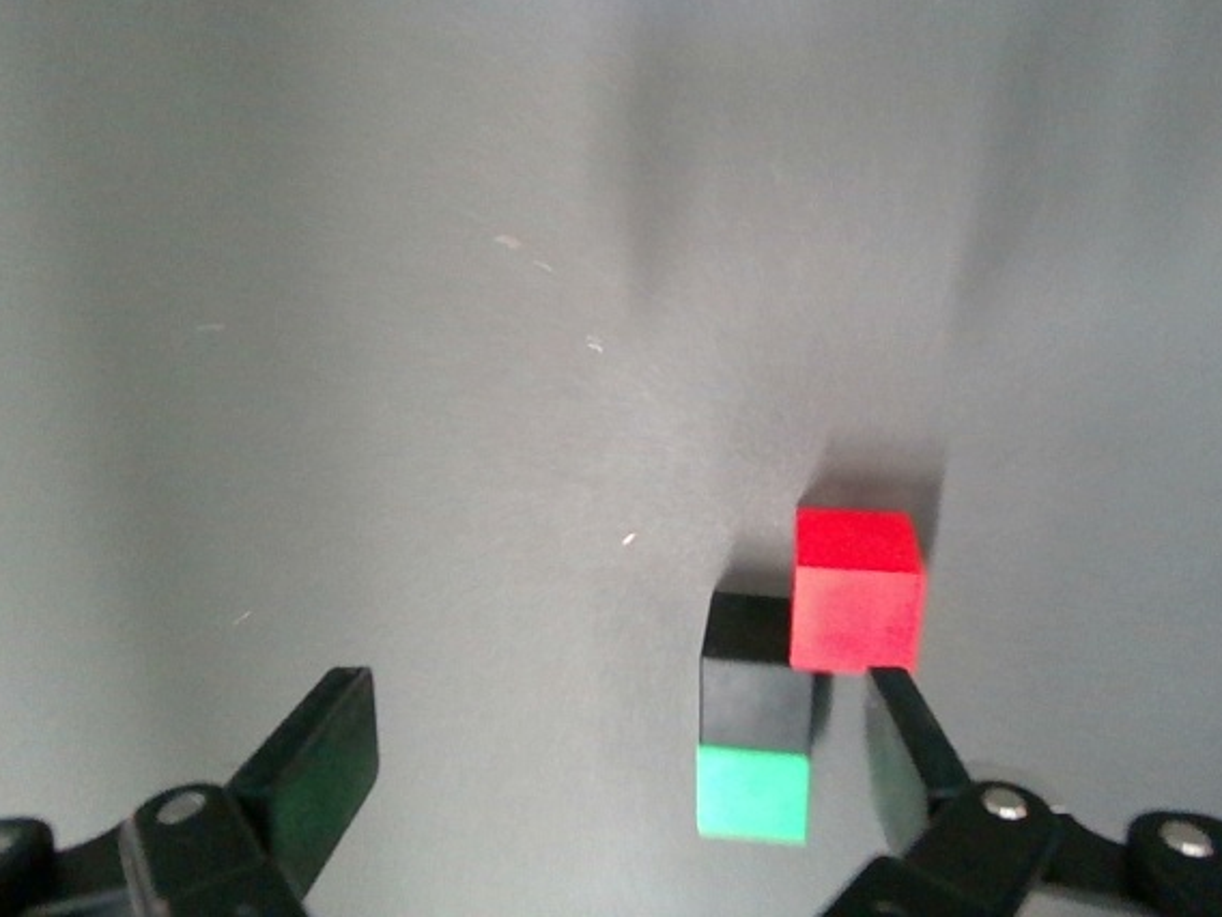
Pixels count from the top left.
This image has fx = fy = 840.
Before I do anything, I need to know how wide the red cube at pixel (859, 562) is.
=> About 3.6 centimeters.
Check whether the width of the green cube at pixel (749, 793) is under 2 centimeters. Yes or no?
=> No.
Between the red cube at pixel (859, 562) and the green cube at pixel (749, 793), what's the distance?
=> About 8.5 centimeters.
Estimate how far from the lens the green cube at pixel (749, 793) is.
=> About 25.9 centimeters.
